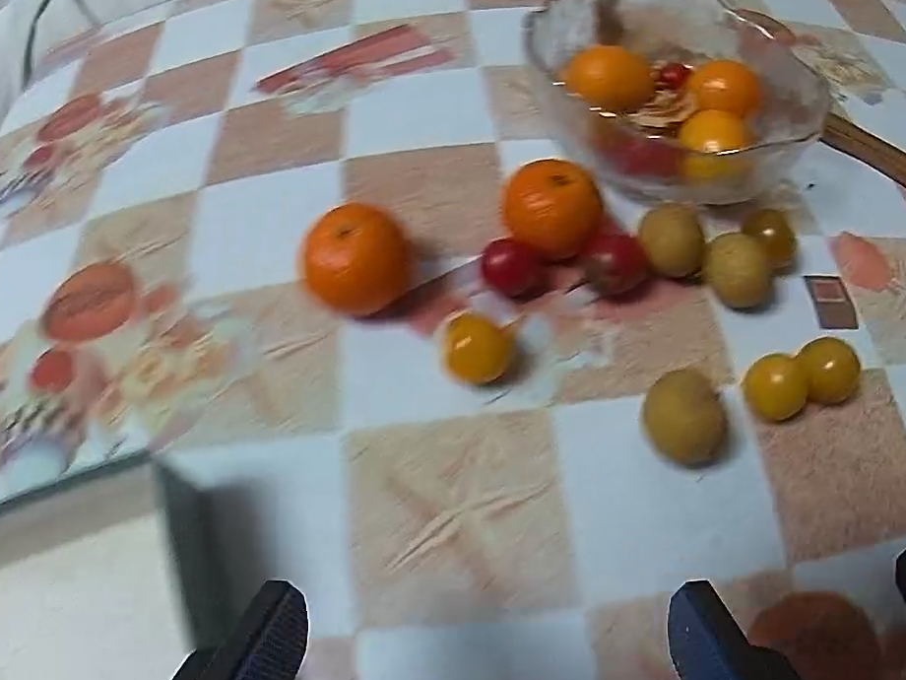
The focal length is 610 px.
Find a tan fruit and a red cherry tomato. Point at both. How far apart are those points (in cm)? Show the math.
Tan fruit: pixel (685, 420), depth: about 16.7 cm
Red cherry tomato: pixel (510, 264), depth: about 19.8 cm
Gap across the image: about 7.2 cm
Depth gap = 19.8 - 16.7 = 3.1 cm
Distance = sqrt(gap across the image^2 + depth gap^2) = sqrt(7.2^2 + 3.1^2) = 7.8 cm
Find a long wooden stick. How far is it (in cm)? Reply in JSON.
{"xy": [844, 135], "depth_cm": 24.0}
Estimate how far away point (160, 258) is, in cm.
22.5
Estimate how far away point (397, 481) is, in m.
0.185
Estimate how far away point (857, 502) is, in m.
0.177
